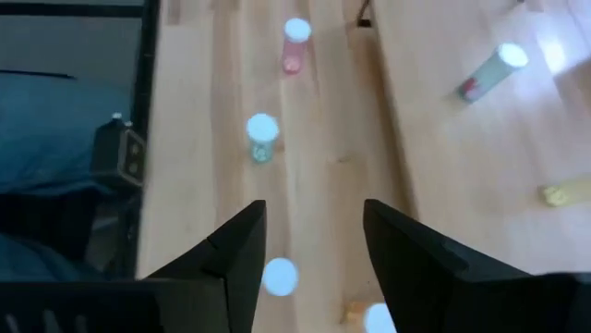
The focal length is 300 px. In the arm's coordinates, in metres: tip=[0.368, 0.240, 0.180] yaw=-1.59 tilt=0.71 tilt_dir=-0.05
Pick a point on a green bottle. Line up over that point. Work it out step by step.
Green bottle: at (260, 134)
Going straight down, the gripper lands at: (298, 251)
Error right in the picture ≈ -0.036 m
Error up in the picture ≈ 0.091 m
Picture right, in the arm's axes = (cos(yaw), sin(yaw)) = (cos(-1.59), sin(-1.59)) = (-0.019, -1.000)
Picture up, in the arm's axes = (-sin(yaw), cos(yaw)) = (1.000, -0.019)
Move = error right * picture right + error up * picture up = -0.036 * (-0.019, -1.000) + 0.091 * (1.000, -0.019) = (0.092, 0.034) m
Target = tip + move = (0.368, 0.240) + (0.092, 0.034) = (0.460, 0.274) m
Distance to move = sqrt(0.092^2 + 0.034^2) = 0.098 m
Lined up already (within 0.02 m)? 0.098 >= 0.02, so no
